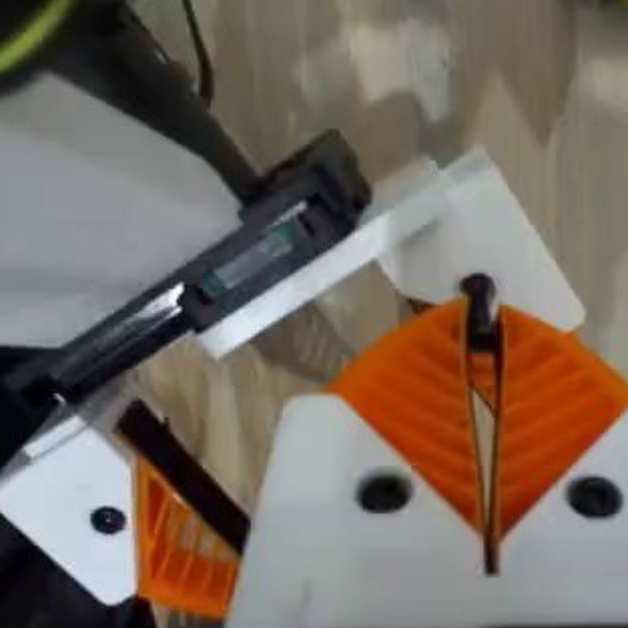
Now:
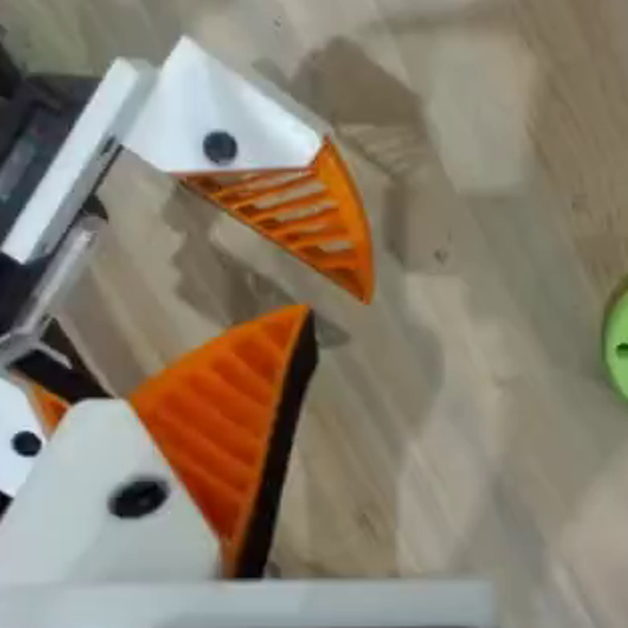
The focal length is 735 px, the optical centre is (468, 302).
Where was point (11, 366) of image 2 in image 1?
[116, 431]
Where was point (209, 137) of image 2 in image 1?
[469, 277]
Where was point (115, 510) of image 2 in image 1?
on the gripper
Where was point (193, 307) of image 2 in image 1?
hidden
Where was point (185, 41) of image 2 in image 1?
[500, 173]
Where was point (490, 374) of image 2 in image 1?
hidden
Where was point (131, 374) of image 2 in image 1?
hidden
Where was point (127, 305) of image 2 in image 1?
hidden
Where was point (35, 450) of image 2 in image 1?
[111, 530]
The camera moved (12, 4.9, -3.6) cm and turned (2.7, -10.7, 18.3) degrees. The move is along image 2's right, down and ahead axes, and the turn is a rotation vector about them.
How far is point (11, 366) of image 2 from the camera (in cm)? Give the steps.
In image 1: (116, 431)
Lens distortion: small
With the camera's turn undone = (116, 431) rotated by (-2.7, 10.7, -18.3) degrees = (326, 536)
Shift in x = 326 - 11 = 315 px
Pixels from centre = 326 - 468 = -142 px
Depth = (focal length * move right - pixels from centre * move ahead) / shift = (735 * 12 - (-142) * (-3.6)) / 315 = (8820 - 511.2) / 315 = 8308.8 / 315 = 26.4 cm
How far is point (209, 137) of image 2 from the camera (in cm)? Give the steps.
In image 1: (469, 277)
Lens distortion: small
With the camera's turn undone = (469, 277) rotated by (-2.7, 10.7, -18.3) degrees = (603, 290)
Shift in x = 603 - 209 = 394 px
Pixels from centre = 603 - 468 = 135 px
Depth = (focal length * move right - pixels from centre * move ahead) / shift = (735 * 12 - 135 * (-3.6)) / 394 = (8820 - (-486)) / 394 = 9306 / 394 = 23.6 cm
